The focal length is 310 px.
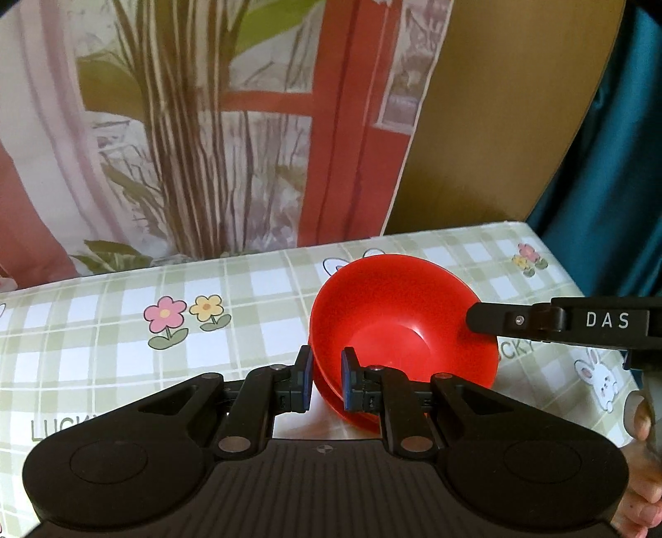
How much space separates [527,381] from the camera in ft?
0.829

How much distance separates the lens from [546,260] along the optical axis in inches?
15.14

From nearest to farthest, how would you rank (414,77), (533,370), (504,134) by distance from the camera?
(414,77)
(533,370)
(504,134)

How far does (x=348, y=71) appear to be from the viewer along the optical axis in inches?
8.41

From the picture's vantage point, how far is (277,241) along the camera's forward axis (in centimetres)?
36.0

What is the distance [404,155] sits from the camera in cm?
29.8

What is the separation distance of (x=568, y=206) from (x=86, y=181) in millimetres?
653

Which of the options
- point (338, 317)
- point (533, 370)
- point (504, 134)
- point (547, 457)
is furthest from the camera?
point (504, 134)

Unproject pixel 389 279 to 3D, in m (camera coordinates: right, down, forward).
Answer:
(0.042, 0.000, 0.199)

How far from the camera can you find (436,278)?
19.3 cm

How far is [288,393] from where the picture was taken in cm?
9.7

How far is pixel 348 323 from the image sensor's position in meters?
0.200

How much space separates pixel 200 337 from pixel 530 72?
0.473 meters

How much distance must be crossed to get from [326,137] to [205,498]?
27.7cm

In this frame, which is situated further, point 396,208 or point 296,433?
point 396,208

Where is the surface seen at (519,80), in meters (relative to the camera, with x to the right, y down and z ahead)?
(0.241, -0.245, 0.264)

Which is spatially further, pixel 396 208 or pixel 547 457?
pixel 396 208

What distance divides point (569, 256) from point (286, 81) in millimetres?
512

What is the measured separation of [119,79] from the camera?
0.504ft

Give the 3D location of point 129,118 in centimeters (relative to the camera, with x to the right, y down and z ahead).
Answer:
(-15.5, -12.8, 18.5)

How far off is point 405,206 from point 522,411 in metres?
0.357

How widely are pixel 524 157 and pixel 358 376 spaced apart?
436mm

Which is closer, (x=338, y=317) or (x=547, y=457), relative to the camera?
(x=547, y=457)
